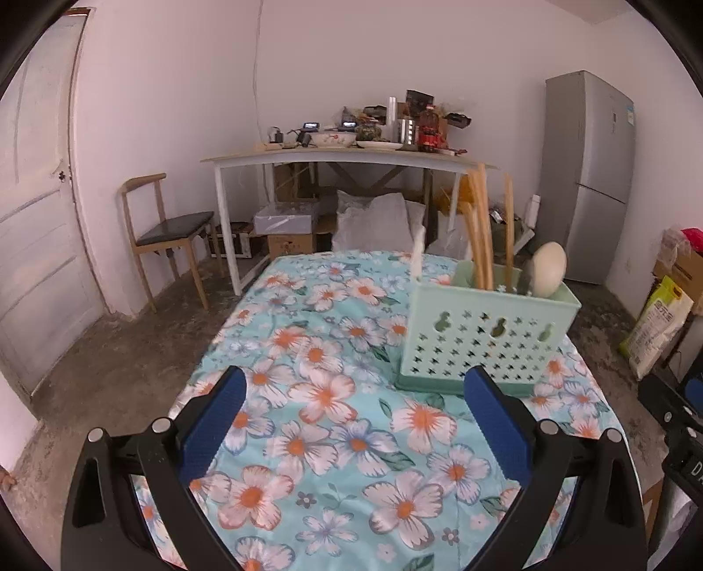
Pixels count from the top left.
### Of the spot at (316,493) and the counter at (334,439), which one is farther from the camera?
The farther one is the counter at (334,439).

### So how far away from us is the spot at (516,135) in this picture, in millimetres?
The spot at (516,135) sits about 1566 millimetres away.

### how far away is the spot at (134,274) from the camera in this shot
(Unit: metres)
Estimated at 1.101 metres.

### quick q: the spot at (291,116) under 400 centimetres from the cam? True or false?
true

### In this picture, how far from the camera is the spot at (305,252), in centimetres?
Its depth is about 129.5 centimetres.

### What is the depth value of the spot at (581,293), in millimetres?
1397 millimetres or so.

